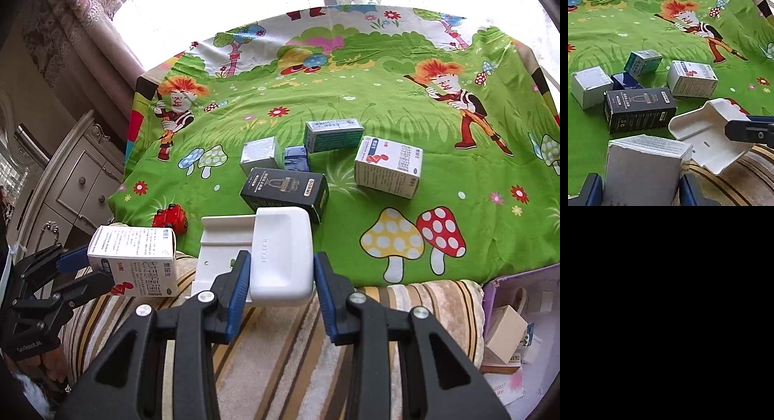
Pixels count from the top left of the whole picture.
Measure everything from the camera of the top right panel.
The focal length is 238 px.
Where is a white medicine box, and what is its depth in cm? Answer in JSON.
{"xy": [644, 180], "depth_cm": 10.7}
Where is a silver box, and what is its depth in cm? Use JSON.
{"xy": [592, 86], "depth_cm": 29.5}
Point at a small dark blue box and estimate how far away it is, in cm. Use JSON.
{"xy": [625, 81], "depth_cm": 32.6}
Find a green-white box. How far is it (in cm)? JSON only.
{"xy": [644, 62], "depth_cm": 32.9}
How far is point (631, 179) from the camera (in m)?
0.108
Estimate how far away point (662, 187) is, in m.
0.105
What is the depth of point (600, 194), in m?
0.109
